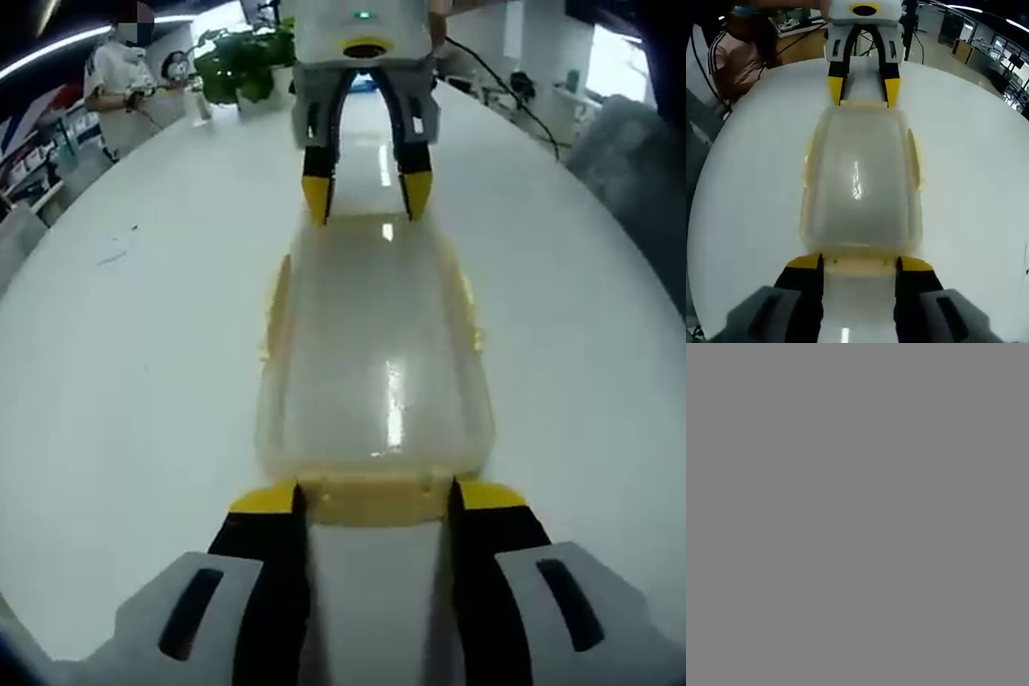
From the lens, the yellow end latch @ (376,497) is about 0.110 m away.
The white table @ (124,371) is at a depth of 0.176 m.
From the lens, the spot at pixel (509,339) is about 0.156 m away.
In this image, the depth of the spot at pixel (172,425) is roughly 0.151 m.
